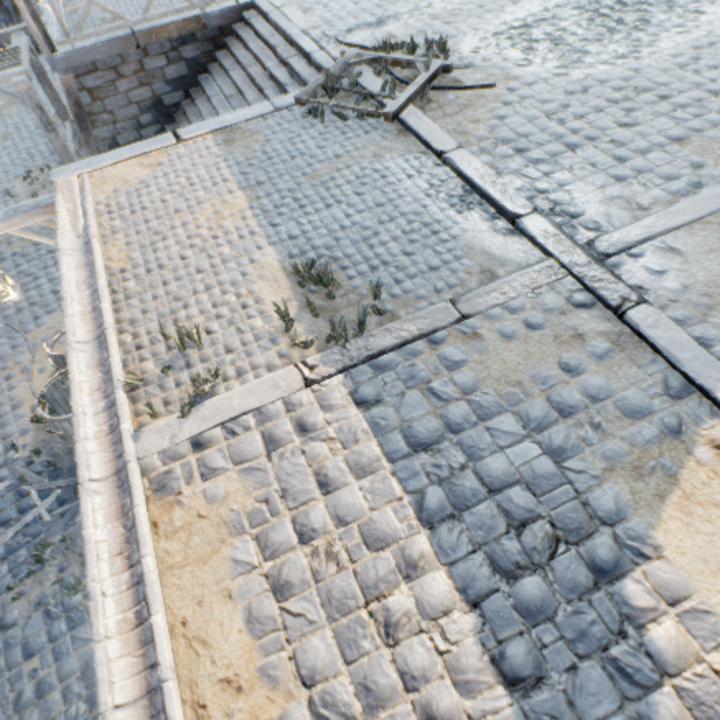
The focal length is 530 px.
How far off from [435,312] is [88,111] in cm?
974

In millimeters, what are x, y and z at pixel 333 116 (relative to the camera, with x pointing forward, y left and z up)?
(6968, 348, 3260)

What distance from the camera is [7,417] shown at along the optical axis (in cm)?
867

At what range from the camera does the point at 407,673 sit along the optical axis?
9.55 feet

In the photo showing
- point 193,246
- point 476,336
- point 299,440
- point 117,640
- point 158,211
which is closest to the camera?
point 117,640

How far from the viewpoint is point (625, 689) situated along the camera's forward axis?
2747 millimetres

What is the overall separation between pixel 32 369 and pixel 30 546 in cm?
334

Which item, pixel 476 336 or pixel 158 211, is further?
pixel 158 211

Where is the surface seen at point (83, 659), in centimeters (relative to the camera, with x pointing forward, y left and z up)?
(625, 324, -350)

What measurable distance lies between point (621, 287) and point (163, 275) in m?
4.28

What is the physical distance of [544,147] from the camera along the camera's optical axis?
5864 mm

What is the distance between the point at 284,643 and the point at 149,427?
195cm

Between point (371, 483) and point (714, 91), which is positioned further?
point (714, 91)

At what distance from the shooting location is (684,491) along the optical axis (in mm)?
3329

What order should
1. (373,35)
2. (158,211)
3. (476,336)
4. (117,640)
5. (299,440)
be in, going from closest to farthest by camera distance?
(117,640)
(299,440)
(476,336)
(158,211)
(373,35)

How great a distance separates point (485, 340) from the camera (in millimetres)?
4269

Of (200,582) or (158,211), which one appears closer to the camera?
(200,582)

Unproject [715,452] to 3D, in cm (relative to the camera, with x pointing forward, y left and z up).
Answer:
(346, -233, -60)

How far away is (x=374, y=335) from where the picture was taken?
4.43 m

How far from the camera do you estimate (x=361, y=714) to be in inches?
111

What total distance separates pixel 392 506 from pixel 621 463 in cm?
154

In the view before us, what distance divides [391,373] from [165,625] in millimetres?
2273

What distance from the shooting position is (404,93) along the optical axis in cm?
667
